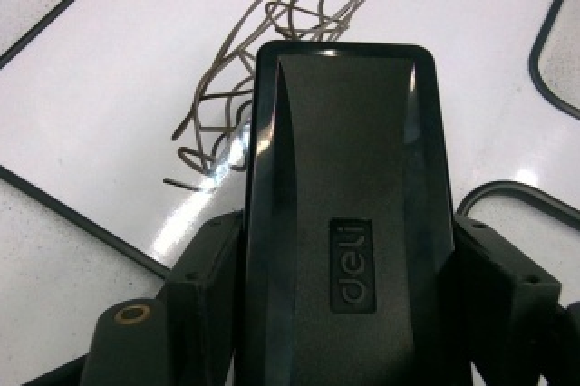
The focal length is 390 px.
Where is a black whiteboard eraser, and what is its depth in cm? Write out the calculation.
Location: (350, 225)
Opposite edges: (245, 237), (452, 237)
Span in the image = 452 − 245 = 207 px
True span ≈ 4.3 cm
Depth = focal length × true span ÷ span in the image = 390 × 4.3 ÷ 207 = 8.1 cm
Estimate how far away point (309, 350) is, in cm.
7.2
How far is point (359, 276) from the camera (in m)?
0.08
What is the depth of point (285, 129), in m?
0.09
